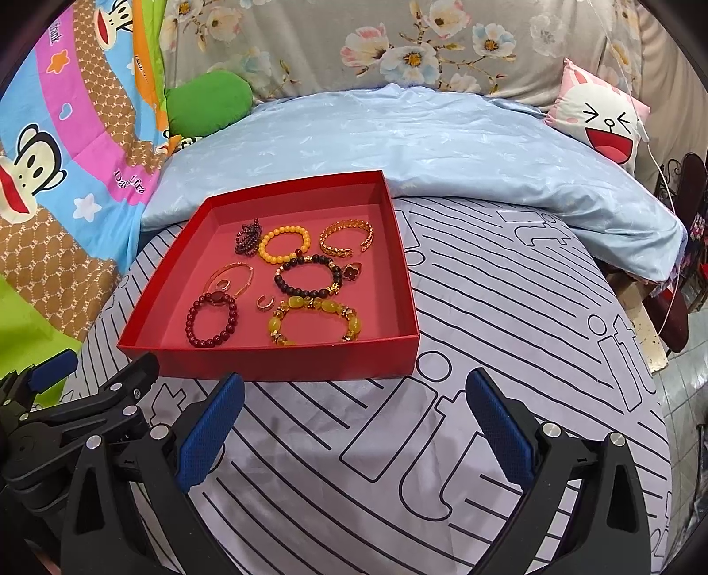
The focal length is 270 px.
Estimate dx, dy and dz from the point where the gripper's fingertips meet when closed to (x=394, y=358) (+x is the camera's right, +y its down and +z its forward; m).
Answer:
(0.022, 0.000, 0.034)

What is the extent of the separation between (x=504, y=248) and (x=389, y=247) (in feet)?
0.42

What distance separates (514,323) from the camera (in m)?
0.20

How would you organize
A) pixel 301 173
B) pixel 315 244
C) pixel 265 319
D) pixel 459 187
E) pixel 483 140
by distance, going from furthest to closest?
pixel 483 140 → pixel 301 173 → pixel 459 187 → pixel 315 244 → pixel 265 319

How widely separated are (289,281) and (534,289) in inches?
9.34

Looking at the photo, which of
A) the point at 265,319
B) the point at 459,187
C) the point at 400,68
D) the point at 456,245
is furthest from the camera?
the point at 400,68

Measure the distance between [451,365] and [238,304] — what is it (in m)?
0.19

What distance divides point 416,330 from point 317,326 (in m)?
0.10

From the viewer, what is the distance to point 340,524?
0.12m

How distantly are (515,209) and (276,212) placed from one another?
12.77 inches

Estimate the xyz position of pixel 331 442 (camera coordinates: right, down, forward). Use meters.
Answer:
(-0.016, 0.093, 0.159)

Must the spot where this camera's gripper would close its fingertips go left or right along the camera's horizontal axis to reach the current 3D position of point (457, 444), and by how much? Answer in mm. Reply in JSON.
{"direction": "right", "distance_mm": 64}

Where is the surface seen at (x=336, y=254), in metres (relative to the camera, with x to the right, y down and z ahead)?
(-0.019, -0.043, 0.273)

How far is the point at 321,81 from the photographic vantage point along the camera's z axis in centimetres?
78.8

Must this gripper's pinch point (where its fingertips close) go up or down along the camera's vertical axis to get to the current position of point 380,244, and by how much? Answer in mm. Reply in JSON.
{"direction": "up", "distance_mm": 92}

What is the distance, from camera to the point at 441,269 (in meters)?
0.25

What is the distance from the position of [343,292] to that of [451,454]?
158 millimetres

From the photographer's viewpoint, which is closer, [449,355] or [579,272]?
[449,355]

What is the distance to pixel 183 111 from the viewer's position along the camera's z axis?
62.0 cm

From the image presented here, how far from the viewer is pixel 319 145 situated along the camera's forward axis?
0.43 m

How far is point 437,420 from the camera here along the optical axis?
16.1cm

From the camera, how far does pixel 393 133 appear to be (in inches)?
17.77

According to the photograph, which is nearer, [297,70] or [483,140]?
[483,140]

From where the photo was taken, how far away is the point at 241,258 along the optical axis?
29.3 cm

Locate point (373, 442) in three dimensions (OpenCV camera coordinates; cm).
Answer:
(1.1, 9.2, 15.7)

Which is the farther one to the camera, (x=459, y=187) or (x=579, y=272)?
(x=459, y=187)

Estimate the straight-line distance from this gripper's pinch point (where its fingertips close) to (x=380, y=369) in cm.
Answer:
4.8
